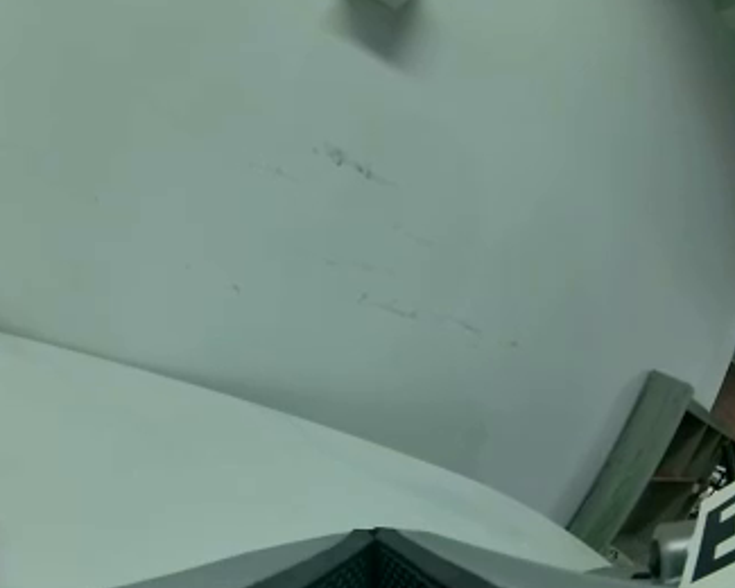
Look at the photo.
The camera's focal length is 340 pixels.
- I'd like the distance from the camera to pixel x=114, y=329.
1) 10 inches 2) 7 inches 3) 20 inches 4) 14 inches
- 4)
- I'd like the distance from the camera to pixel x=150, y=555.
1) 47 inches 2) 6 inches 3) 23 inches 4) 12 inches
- 2)
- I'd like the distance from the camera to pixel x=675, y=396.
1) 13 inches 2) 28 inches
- 2)
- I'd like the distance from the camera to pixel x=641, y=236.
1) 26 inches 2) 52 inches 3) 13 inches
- 1)
